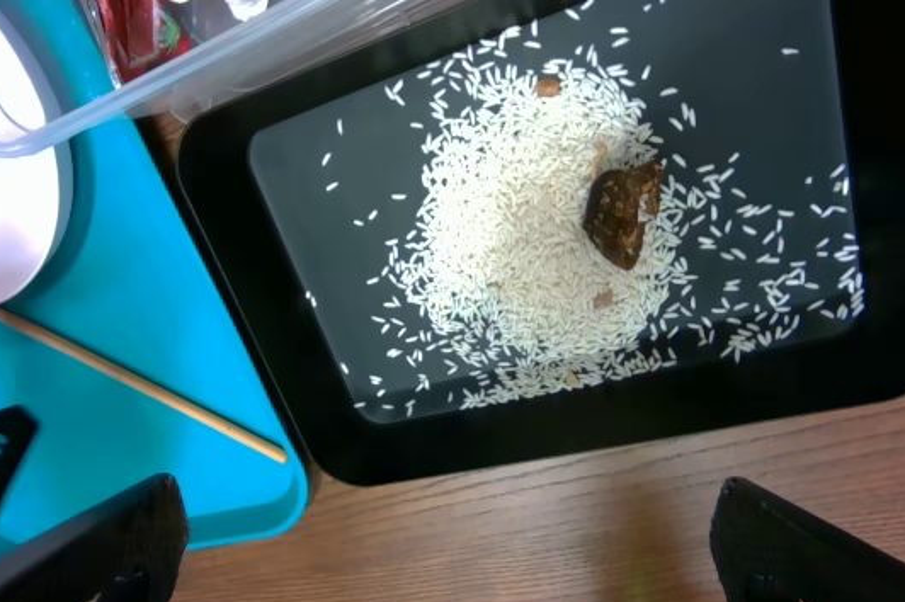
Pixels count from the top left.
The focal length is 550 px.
<question>Relative to my fingertips, how far to the side is the black tray at pixel <865, 364> (cm)? Leave out the unit. Count left as positive.</question>
<answer>-17.8</answer>
<question>How far off is the brown scrap at pixel <623, 201> from the fingertips in each gripper direction (cm)? Leave out the unit. Count left and down and forward as positive.</question>
<answer>-6.9, -1.8, 14.3</answer>
<question>So how far away from us is the black tray at pixel <865, 364> in this picture (cm)? Leave out the unit.</question>
<answer>23.3</answer>
